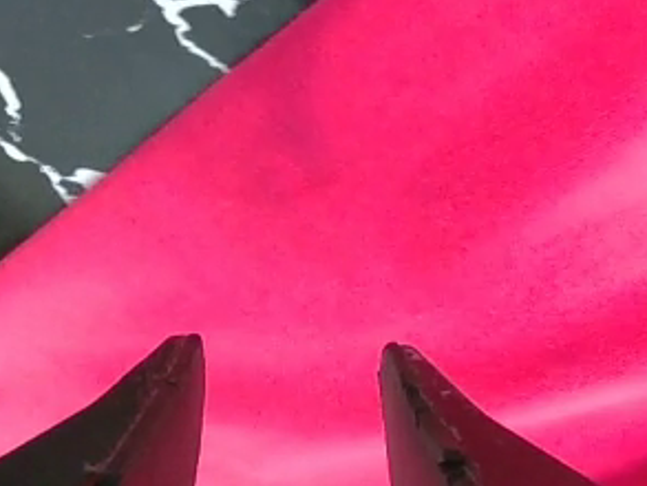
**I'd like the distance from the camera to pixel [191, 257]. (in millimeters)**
175

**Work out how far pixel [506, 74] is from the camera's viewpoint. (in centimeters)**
13.6

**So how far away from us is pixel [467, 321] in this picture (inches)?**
6.4

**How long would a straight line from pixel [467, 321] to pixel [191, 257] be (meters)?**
0.057

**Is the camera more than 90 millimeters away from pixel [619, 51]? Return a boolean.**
true

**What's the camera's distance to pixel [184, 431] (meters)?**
0.122

